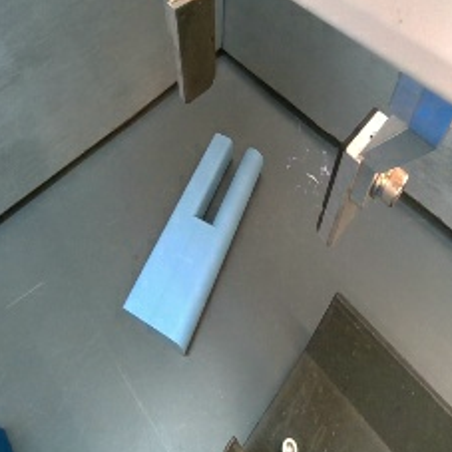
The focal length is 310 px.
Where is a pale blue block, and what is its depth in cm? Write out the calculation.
Location: (172, 293)
Edge pixels: (165, 226), (225, 254)
Span in the image = √((225 - 165)² + (254 - 226)²) = 66 px
Real span ≈ 5.2 cm
Distance = focal length · real span / span in the image = 310 · 5.2 / 66 = 24.4 cm
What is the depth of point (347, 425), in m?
0.201
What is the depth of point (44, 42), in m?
0.289
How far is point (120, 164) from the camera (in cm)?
31.5
